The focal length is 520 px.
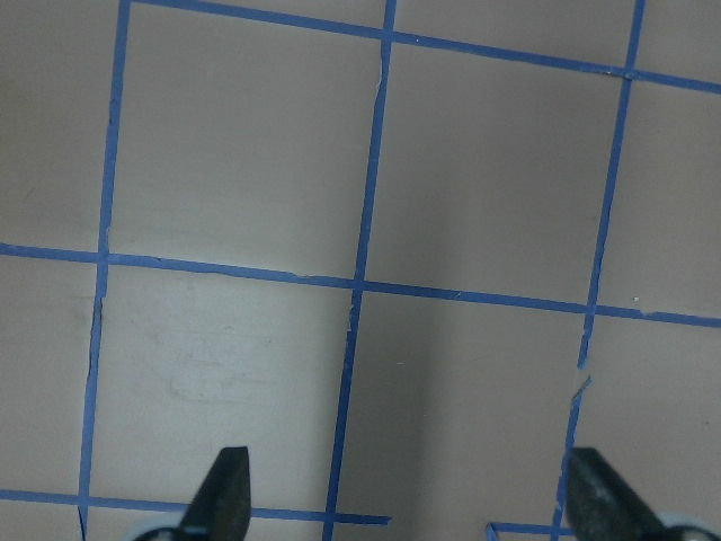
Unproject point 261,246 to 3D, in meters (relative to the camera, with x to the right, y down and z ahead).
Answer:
(-0.099, -0.022, 0.498)

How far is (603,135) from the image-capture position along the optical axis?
51.8cm

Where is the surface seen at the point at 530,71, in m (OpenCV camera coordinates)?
(0.160, -0.192, 0.506)

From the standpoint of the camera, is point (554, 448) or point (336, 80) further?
point (554, 448)

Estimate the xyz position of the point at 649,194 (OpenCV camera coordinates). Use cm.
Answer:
(28.8, -7.6, 52.8)

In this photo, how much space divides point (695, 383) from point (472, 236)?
292mm

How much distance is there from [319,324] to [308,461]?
0.140 metres

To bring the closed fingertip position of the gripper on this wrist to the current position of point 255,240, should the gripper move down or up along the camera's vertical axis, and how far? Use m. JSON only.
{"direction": "up", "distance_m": 0.086}

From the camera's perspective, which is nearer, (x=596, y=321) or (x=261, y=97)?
(x=261, y=97)

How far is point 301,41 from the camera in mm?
484

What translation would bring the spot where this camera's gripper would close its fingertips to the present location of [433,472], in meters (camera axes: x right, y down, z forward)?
(0.058, 0.150, 0.374)

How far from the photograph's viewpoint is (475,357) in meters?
0.527

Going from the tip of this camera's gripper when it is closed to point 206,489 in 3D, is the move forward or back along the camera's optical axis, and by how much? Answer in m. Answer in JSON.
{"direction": "back", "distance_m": 0.039}

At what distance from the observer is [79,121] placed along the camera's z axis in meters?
0.472

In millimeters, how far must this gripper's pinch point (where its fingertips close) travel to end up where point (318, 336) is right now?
355

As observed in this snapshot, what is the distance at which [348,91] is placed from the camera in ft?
1.614

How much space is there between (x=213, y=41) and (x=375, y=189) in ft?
0.659

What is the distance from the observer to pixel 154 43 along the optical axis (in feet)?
1.549

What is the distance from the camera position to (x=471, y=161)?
0.509 meters

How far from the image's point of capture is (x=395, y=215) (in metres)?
0.507

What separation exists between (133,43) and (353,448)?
1.428 ft

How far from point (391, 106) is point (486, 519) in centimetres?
43.1

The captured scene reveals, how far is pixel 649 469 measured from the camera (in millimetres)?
556

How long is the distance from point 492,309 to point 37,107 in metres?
0.466
